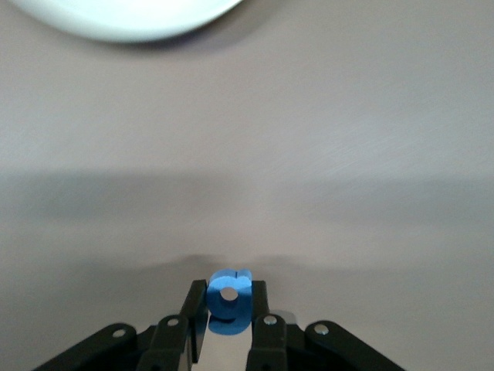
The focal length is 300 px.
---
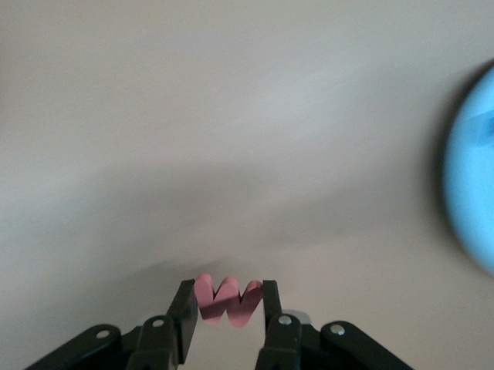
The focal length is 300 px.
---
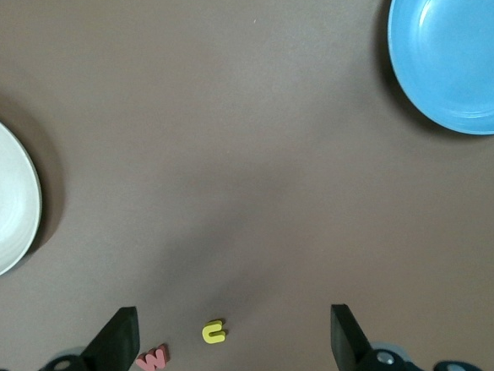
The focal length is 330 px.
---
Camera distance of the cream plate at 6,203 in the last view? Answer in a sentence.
The cream plate at 6,203 in the last view has a depth from the camera of 35.1 cm.
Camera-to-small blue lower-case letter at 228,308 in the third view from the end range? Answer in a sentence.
From where the picture was taken, the small blue lower-case letter at 228,308 in the third view from the end is about 14.8 cm away.
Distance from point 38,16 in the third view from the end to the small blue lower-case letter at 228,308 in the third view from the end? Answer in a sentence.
Point 38,16 in the third view from the end lies at a distance from the small blue lower-case letter at 228,308 in the third view from the end of about 19.5 cm.
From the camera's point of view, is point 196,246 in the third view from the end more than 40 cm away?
No.
